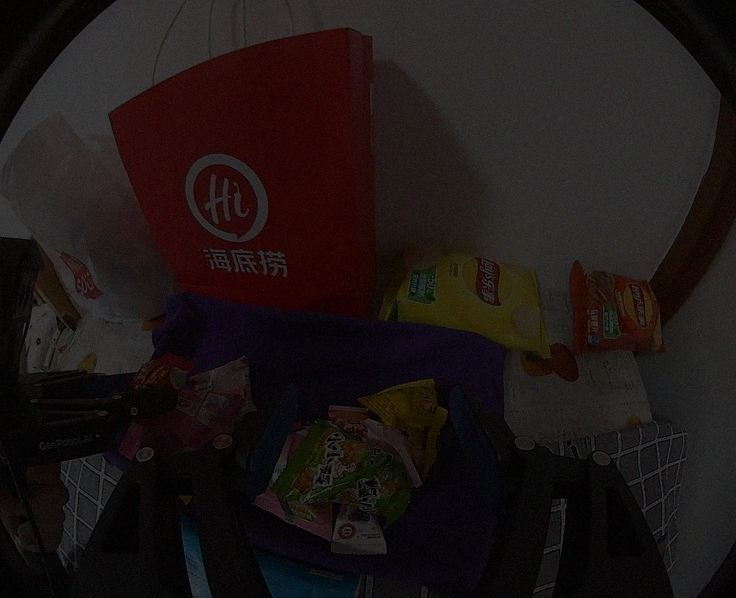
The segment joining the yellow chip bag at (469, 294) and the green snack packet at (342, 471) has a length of 8.2 inches.
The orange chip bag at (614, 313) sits 10.5 inches from the camera.
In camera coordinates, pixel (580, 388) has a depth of 9.9 inches.
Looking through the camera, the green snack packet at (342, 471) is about 5.6 inches away.
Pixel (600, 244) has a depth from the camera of 11.2 inches.
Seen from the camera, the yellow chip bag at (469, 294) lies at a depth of 11.0 inches.
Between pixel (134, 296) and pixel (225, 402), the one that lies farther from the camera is pixel (134, 296).
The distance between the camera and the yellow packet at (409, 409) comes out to 7.4 inches.
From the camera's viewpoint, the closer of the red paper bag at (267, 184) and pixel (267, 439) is pixel (267, 439).
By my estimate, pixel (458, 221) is 12.0 inches from the camera.
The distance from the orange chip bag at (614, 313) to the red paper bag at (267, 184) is 16.0 inches.
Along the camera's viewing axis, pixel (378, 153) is 10.1 inches out.
